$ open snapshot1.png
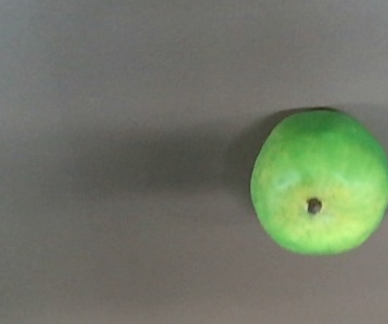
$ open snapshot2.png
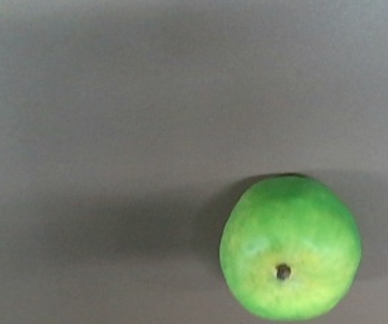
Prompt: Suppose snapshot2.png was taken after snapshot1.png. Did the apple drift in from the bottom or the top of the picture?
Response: the top

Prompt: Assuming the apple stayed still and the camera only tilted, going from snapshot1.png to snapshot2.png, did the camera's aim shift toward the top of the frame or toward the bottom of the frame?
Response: toward the top of the frame

